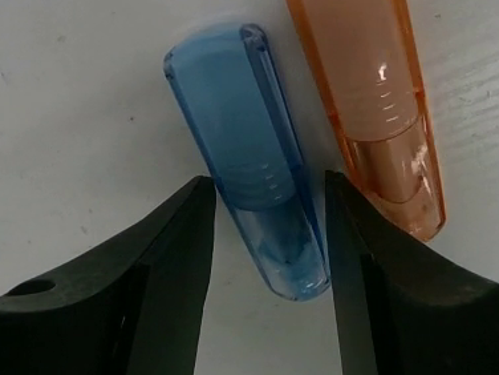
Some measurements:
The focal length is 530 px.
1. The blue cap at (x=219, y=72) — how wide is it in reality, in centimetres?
2.4 centimetres.
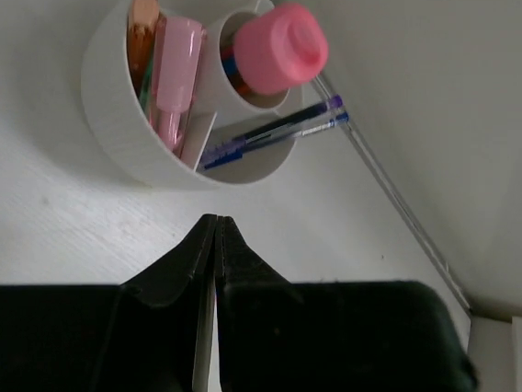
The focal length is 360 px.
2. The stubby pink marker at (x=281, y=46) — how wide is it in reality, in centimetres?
4.8 centimetres.
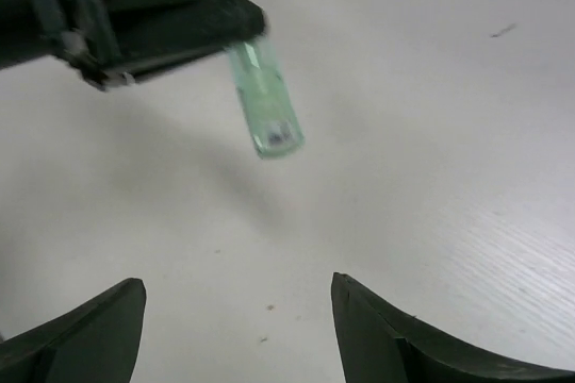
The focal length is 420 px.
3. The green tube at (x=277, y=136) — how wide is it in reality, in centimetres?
2.7 centimetres.
